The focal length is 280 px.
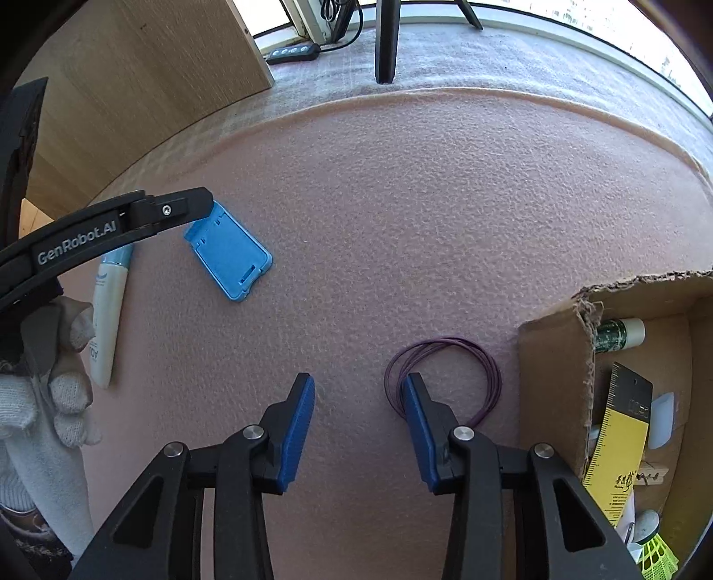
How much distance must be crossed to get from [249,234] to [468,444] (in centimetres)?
15.7

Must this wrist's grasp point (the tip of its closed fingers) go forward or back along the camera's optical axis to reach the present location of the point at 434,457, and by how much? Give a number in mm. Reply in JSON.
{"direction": "back", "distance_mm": 61}

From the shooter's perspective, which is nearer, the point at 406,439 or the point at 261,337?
the point at 406,439

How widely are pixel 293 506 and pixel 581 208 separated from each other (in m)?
0.247

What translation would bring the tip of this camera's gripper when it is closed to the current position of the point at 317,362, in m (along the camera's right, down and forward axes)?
(-0.022, -0.010, 0.008)

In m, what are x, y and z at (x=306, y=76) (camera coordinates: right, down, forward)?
(-0.050, -0.227, 0.192)

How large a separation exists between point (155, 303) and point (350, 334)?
0.529 feet

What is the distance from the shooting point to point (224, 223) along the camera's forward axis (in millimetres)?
163

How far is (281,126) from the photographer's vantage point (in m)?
0.176

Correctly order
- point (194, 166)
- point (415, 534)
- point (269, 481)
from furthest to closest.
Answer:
point (194, 166) → point (415, 534) → point (269, 481)

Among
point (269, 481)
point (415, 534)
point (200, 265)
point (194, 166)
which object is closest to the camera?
point (269, 481)

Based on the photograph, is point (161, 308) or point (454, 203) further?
point (161, 308)

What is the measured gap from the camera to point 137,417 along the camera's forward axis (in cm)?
16.3

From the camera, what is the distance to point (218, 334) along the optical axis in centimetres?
15.4

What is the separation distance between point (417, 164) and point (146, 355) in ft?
0.781

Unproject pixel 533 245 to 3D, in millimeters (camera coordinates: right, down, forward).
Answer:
(94, -34, 123)

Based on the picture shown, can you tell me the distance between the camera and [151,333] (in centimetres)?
17.1

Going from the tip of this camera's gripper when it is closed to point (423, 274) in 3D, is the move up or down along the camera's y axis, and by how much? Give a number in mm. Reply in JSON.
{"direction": "up", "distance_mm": 54}

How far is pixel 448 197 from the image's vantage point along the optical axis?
138mm

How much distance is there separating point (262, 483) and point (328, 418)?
0.071 m

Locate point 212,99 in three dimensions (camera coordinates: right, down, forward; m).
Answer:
(-0.154, -0.222, 0.197)

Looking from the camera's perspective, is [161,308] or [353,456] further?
[161,308]

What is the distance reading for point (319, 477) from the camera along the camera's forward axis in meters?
0.126

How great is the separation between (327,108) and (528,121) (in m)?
0.151

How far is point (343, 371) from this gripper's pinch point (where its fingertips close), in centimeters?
1.1

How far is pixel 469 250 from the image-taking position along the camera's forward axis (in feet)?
0.428

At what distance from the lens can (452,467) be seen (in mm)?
65
